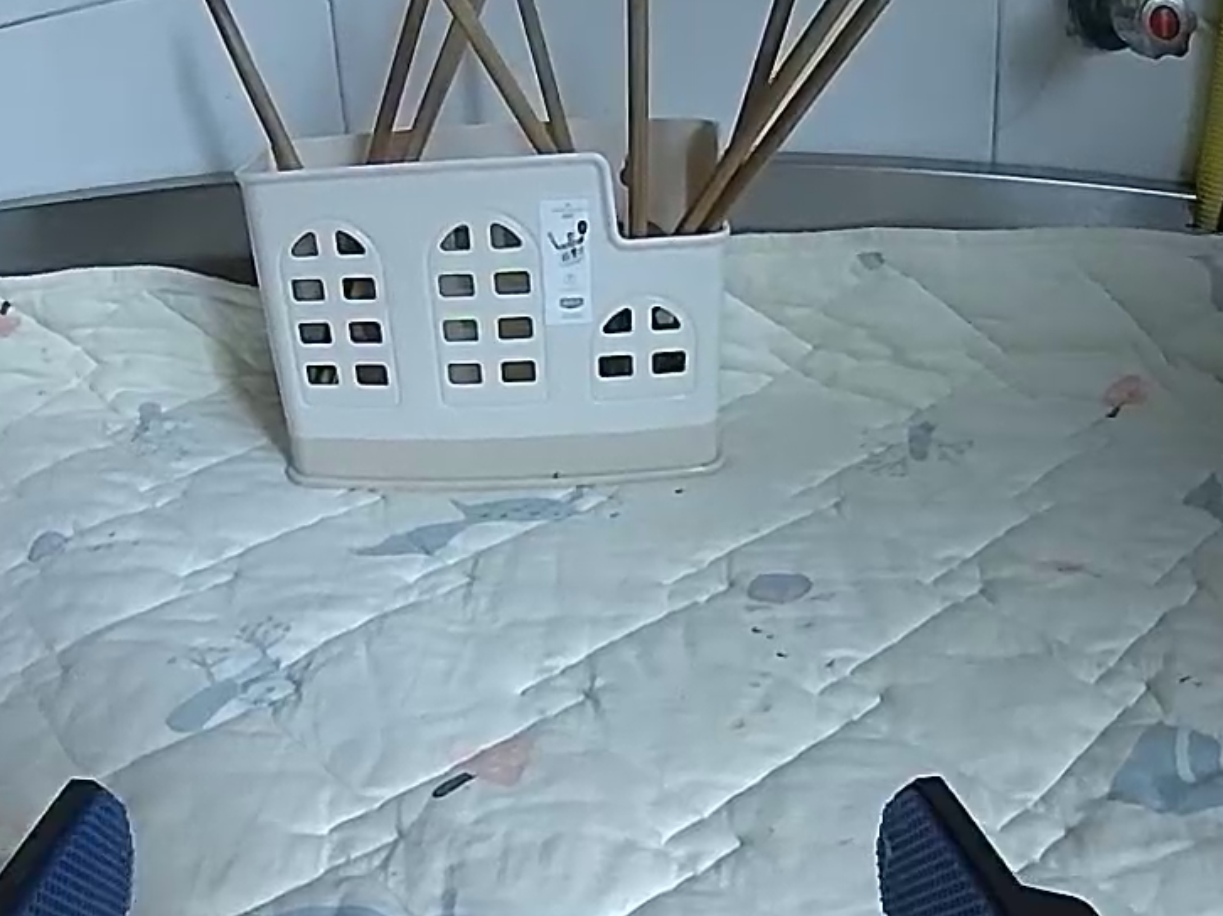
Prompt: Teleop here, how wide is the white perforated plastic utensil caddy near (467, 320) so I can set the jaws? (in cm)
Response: 18.6

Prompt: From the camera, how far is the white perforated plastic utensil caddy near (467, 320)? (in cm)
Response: 40.9

